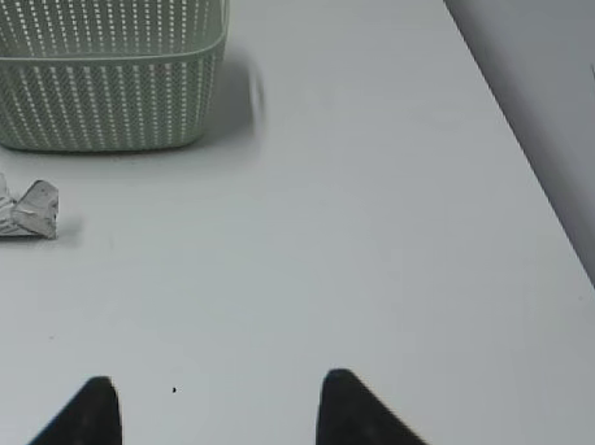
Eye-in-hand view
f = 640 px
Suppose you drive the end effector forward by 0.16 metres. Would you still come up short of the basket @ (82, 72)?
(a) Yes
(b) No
a
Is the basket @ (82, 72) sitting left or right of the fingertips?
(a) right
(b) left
b
